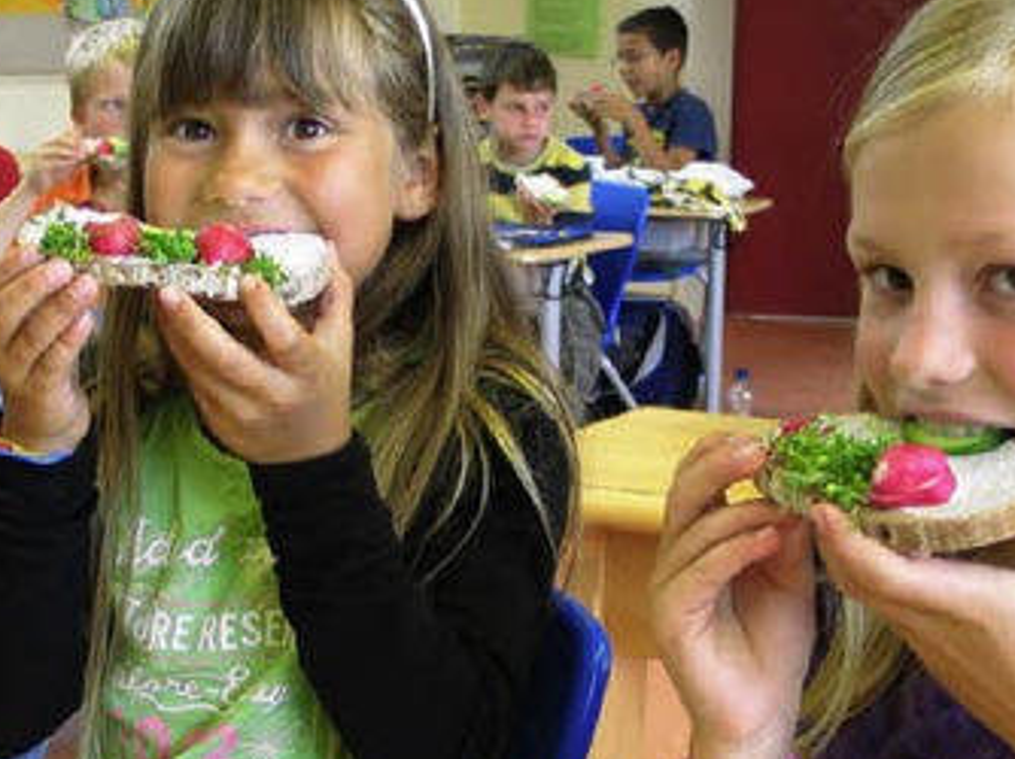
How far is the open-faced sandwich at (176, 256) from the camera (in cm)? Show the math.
Opposite edges: (19, 240), (331, 276)
True size: about 22.8 cm
Size in pixels = sqrt((331 - 19)^2 + (276 - 240)^2) = 314 px
Focal length: about 1850 px
Distance from the camera = focal length * true size / size in pixels = 1850 * 22.8 / 314 = 134.3 cm
